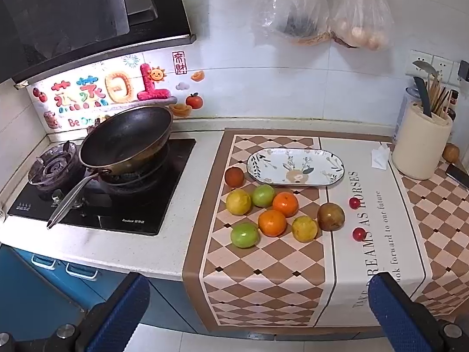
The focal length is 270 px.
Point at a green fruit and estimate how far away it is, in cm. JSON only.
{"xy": [245, 235], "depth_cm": 57.7}
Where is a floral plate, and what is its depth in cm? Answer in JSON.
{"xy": [276, 166], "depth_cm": 77.7}
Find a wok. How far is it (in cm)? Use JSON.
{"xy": [124, 142], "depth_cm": 79.0}
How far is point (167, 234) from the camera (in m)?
0.629
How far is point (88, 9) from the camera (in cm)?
42.7
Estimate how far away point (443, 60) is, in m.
0.640
